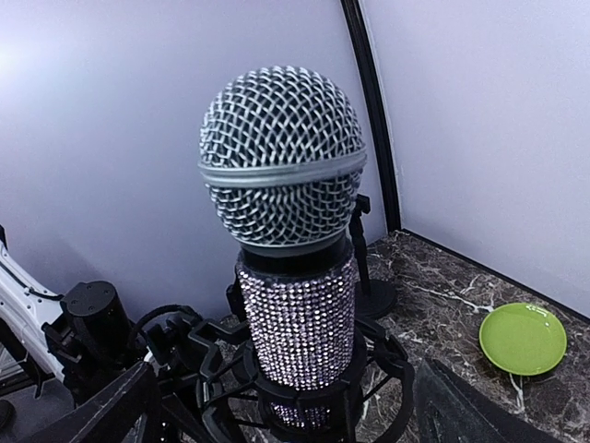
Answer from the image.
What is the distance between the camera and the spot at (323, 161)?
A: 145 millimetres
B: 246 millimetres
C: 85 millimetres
C
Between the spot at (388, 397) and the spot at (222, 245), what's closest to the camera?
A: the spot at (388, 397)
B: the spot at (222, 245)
A
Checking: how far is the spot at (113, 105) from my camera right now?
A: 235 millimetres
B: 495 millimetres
B
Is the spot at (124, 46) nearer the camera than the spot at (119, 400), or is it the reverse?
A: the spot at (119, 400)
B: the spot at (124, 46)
A
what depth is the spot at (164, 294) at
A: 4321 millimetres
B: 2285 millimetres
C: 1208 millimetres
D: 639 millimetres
D
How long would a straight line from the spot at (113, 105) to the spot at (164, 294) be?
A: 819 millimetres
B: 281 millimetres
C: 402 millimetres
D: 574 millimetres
C
